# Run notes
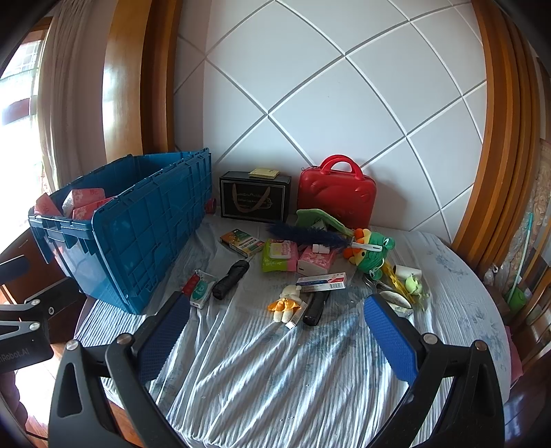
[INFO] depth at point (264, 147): 854 mm
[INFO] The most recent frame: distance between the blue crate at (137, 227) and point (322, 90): 795 mm
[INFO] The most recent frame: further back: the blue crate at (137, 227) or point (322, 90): Point (322, 90)
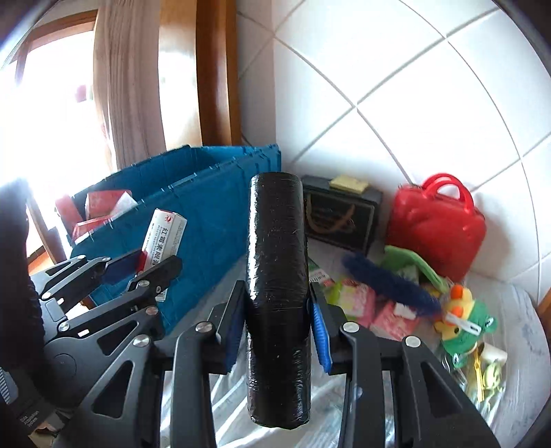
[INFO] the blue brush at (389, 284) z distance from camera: 382 mm
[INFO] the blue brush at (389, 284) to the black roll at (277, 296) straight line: 374 mm
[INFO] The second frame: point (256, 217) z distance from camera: 123 mm
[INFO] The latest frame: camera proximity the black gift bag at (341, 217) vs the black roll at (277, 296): The black roll
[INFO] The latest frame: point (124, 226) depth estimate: 227 mm
